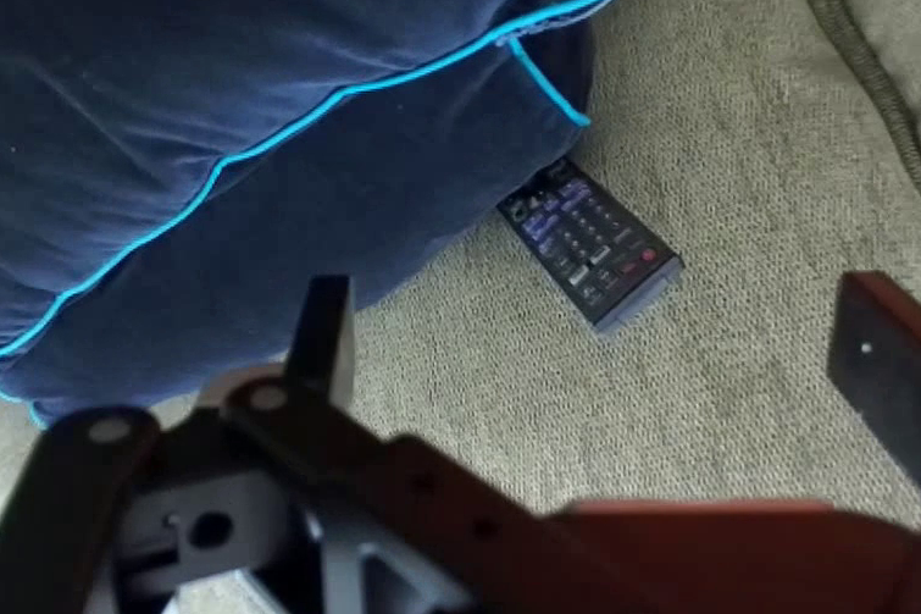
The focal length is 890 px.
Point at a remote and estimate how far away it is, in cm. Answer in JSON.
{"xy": [611, 263], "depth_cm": 41.7}
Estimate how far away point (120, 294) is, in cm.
48.1
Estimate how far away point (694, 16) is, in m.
0.523
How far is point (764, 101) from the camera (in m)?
0.491
